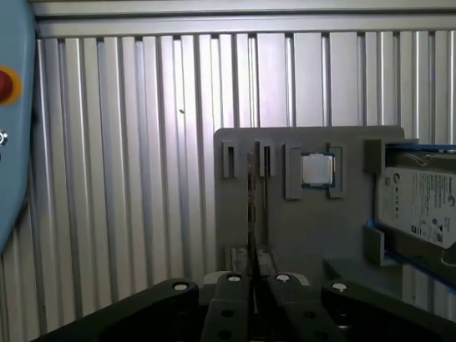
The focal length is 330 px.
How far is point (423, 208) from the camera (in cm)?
27.4
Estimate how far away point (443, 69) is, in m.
0.36
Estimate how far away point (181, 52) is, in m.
0.35
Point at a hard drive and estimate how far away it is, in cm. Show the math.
Pixel: (433, 210)
Edges: (434, 145), (434, 276)
Apparent size = 276 - 145 = 131 px
True size ≈ 10.6 cm
Distance = focal length * true size / apparent size = 330 * 10.6 / 131 = 26.7 cm
